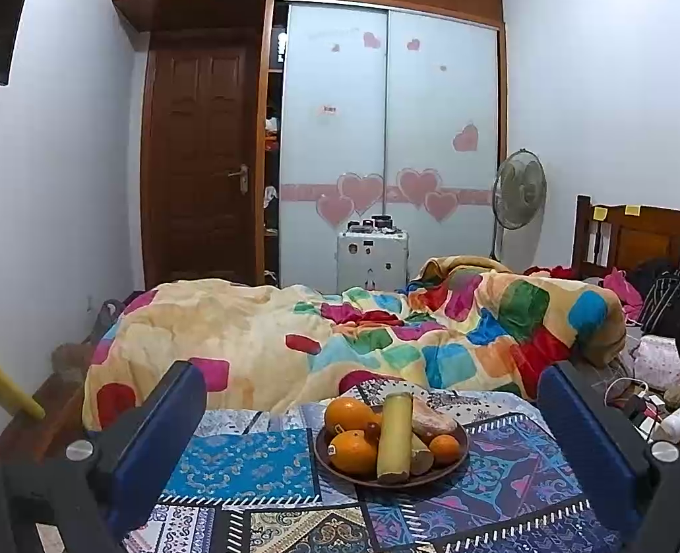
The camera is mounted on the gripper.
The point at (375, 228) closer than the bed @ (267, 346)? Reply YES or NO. NO.
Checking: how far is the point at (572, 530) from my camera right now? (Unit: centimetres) About 30.4 centimetres.
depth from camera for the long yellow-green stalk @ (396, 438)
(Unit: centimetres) About 42.1 centimetres.
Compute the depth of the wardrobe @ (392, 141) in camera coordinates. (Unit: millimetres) About 2272 millimetres.
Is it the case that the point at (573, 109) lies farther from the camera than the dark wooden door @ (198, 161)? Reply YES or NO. NO.
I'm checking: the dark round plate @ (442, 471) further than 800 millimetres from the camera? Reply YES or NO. NO.
